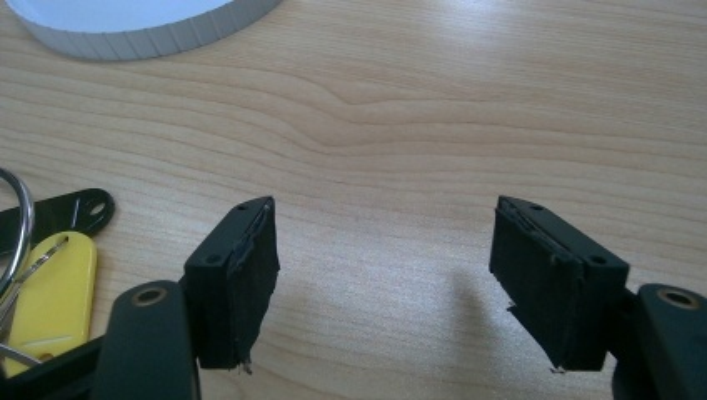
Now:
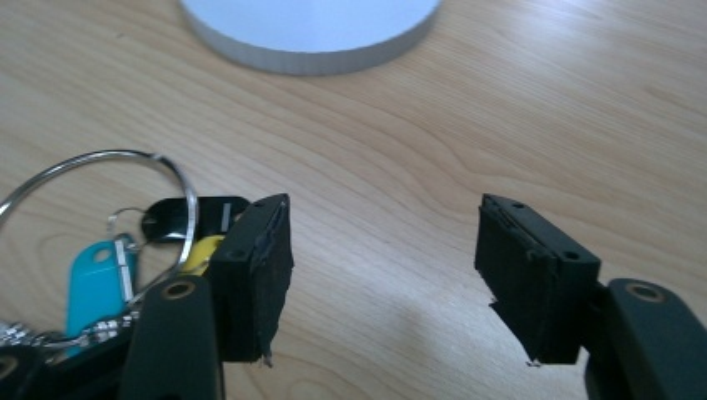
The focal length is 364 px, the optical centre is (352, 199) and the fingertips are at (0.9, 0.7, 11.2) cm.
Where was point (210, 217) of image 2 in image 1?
[60, 217]
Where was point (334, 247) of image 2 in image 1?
[204, 215]
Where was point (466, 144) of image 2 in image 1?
[342, 79]
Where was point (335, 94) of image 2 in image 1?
[198, 65]
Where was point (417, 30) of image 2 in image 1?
out of view
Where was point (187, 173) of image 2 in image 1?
[29, 180]
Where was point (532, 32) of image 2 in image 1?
out of view
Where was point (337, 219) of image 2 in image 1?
[207, 185]
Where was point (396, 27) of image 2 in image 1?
out of view
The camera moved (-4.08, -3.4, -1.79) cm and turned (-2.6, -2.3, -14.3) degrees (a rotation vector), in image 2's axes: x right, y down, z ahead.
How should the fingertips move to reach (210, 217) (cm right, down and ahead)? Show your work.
Match in image 1: (60, 217)
Lens distortion: small
Corrected for the turn = (60, 217) rotated by (2.6, 2.3, 14.3) degrees = (89, 131)
Shift in x = 89 - 210 = -121 px
Pixels from centre = 89 - 352 = -263 px
Depth = (focal length * move right - pixels from centre * move ahead) / shift = (364 * (-4.08) - (-263) * (-1.79)) / (-121) = (-1485.12 - 470.77) / (-121) = -1955.89 / (-121) = 16.2 cm
Right of the camera = (x - centre x) * depth / focal length = (210 - 352) * 16.2 / 364 = -6.3 cm
Down from the camera = (y - centre y) * depth / focal length = (217 - 199) * 16.2 / 364 = 0.8 cm
Offset = (right, down, depth) - fingertips = (-6.3, 0.8, 16.2) - (0.9, 0.7, 11.2) = (-7.2, 0.1, 5.0) cm
Is that point where the fingertips would close? no
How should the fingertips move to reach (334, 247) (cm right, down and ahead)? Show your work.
Match in image 1: (204, 215)
Lens distortion: small
Corrected for the turn = (204, 215) rotated by (2.6, 2.3, 14.3) degrees = (223, 164)
Shift in x = 223 - 334 = -111 px
Pixels from centre = 223 - 352 = -129 px
Depth = (focal length * move right - pixels from centre * move ahead) / shift = (364 * (-4.08) - (-129) * (-1.79)) / (-111) = (-1485.12 - 230.91) / (-111) = -1716.03 / (-111) = 15.5 cm
Right of the camera = (x - centre x) * depth / focal length = (334 - 352) * 15.5 / 364 = -0.8 cm
Down from the camera = (y - centre y) * depth / focal length = (247 - 199) * 15.5 / 364 = 2.0 cm
Offset = (right, down, depth) - fingertips = (-0.8, 2.0, 15.5) - (0.9, 0.7, 11.2) = (-1.7, 1.3, 4.3) cm
Is that point where the fingertips would close? no
